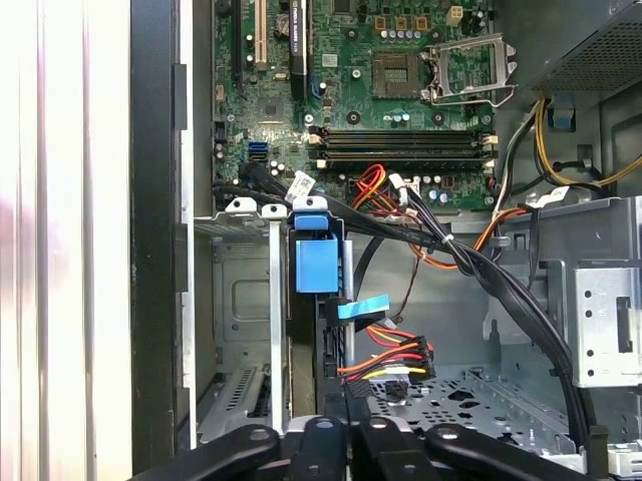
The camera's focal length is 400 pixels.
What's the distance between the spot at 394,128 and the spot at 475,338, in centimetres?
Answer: 20.3 centimetres.
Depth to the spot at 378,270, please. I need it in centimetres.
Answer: 36.0 centimetres.
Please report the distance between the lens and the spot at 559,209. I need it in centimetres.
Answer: 25.7 centimetres.
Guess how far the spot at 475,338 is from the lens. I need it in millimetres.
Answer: 363 millimetres.
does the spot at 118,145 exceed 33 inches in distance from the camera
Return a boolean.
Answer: False
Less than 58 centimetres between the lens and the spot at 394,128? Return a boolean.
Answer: True
